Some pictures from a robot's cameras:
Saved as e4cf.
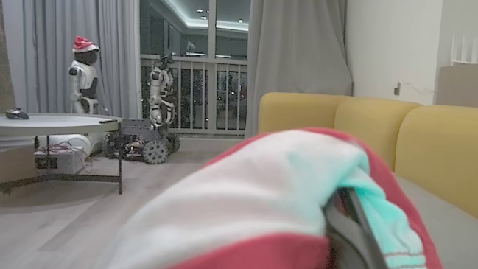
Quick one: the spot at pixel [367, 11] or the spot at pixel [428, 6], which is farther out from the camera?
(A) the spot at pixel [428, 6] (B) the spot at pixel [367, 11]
(B)
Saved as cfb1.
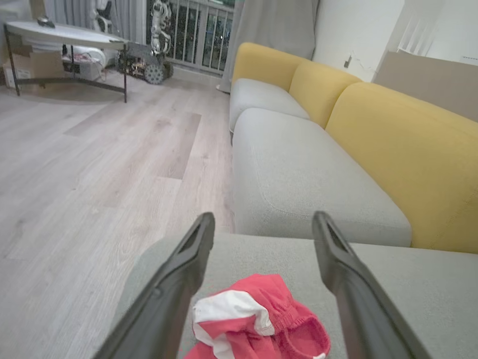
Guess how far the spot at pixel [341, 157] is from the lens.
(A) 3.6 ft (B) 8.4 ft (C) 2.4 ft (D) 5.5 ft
(A)
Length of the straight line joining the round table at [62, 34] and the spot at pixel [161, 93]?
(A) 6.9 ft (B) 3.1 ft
(B)
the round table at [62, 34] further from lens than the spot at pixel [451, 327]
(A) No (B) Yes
(B)
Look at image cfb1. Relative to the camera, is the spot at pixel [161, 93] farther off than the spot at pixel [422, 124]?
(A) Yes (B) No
(A)
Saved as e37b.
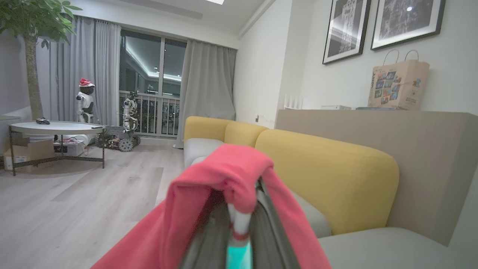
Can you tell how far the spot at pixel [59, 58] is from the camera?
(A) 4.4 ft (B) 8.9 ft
(B)
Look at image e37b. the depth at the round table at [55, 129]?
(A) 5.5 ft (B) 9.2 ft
(A)
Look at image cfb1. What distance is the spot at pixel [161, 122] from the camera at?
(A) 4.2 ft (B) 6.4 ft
(B)
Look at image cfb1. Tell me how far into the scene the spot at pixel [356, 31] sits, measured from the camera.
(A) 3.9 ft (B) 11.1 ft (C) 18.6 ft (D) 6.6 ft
(D)
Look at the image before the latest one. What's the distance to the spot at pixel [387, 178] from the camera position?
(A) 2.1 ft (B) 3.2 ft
(B)
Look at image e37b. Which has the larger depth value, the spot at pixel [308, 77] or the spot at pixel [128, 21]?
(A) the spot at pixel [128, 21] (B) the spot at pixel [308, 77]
(A)
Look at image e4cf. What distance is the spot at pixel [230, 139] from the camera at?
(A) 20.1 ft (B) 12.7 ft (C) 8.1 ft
(B)
